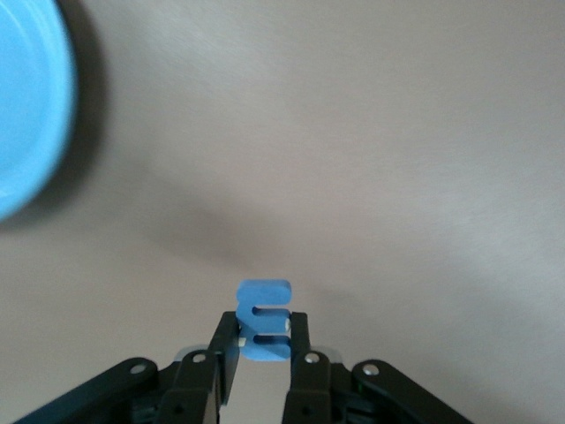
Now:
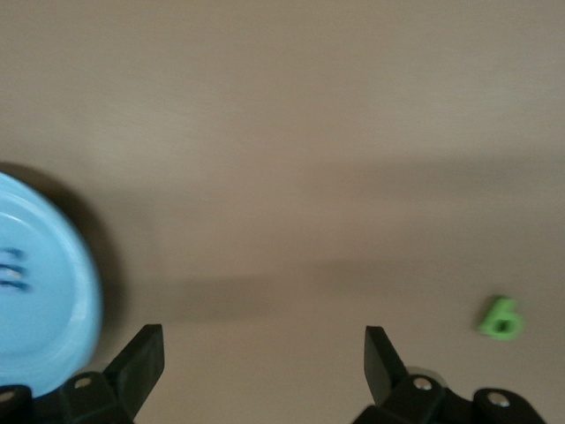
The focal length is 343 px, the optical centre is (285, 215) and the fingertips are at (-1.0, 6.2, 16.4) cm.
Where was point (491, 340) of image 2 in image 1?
out of view
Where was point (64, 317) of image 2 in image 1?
[20, 150]
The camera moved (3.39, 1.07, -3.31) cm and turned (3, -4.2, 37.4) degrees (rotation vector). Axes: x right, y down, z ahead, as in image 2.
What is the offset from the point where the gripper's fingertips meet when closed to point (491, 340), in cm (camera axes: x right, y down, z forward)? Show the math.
In image 1: out of view, so can't triangulate
Depth by eye ≈ 27.4 cm
Right of the camera ≈ 16.7 cm
Down from the camera ≈ 10.1 cm
Offset = (right, down, depth) - fingertips = (16.7, 10.1, 27.4) - (-1.0, 6.2, 16.4) = (17.7, 3.9, 11.0) cm
Between the fingers? no
